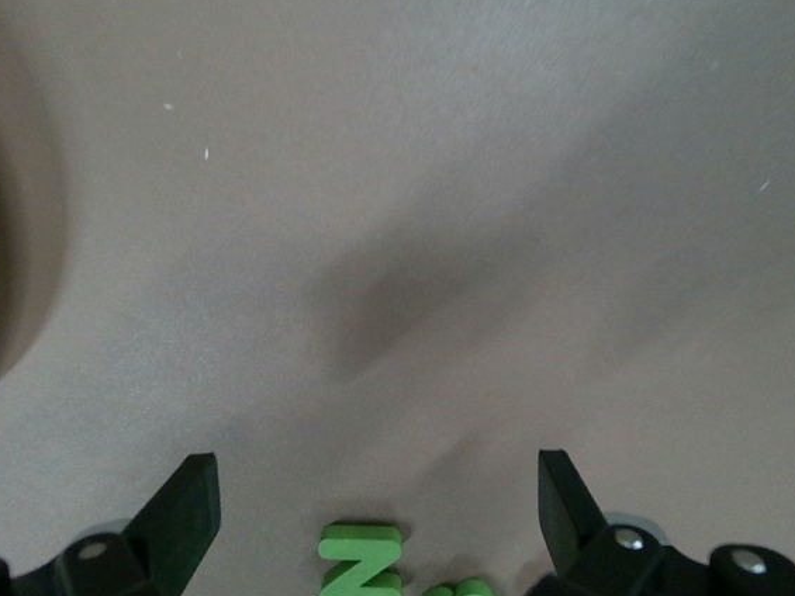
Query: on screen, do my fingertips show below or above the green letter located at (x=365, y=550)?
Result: above
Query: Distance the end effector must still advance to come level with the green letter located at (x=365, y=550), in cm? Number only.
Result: 3.6
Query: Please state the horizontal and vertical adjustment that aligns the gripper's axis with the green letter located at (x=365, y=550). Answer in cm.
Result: left: 0.8; down: 5.4
